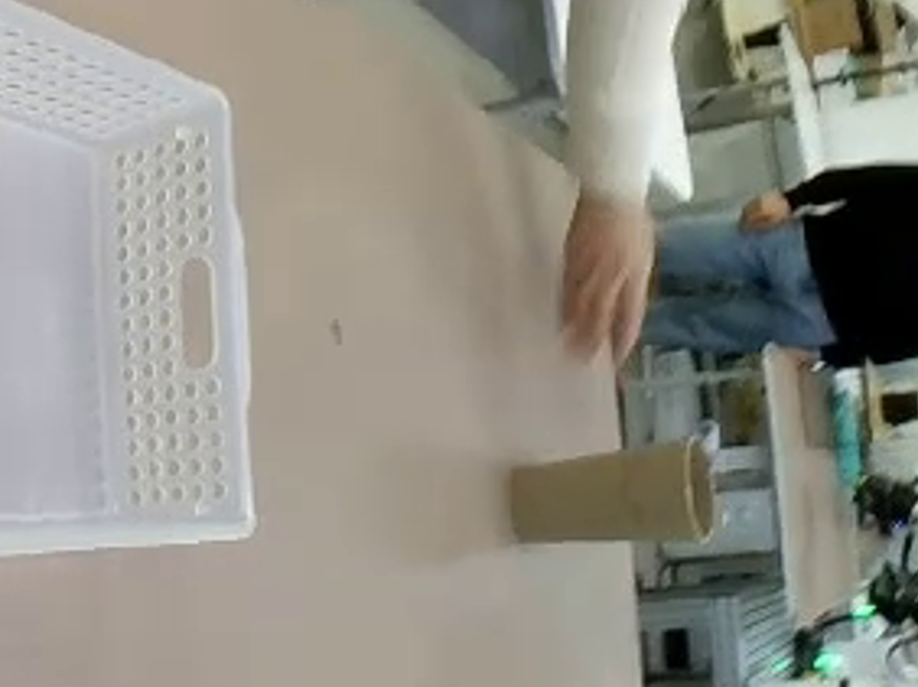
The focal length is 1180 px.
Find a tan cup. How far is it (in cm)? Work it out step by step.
Location: (649, 493)
Endpoints: (512, 491), (711, 491)
Span in pixels = 711 - 512 = 199 px
Real span: about 16.4 cm
Depth = focal length * real span / span in pixels = 1180 * 16.4 / 199 = 97.2 cm
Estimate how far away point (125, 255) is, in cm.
55.2
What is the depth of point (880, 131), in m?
4.257
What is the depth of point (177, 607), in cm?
57.4
